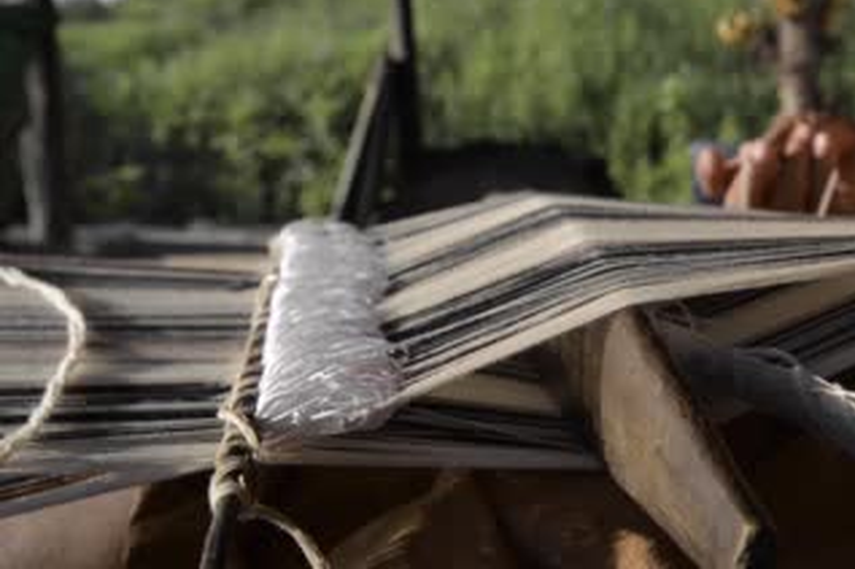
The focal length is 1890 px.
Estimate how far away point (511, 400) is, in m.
1.161
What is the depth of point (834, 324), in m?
1.195
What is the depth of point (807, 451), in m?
1.156
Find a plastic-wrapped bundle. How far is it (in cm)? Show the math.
Pixel: (325, 335)
Edge pixels: (322, 432), (330, 222)
Span in the image = √((330 - 322)² + (432 - 222)²) = 210 px
True span ≈ 13.0 cm
Distance = focal length × true span / span in the image = 1890 × 13.0 / 210 = 117.0 cm
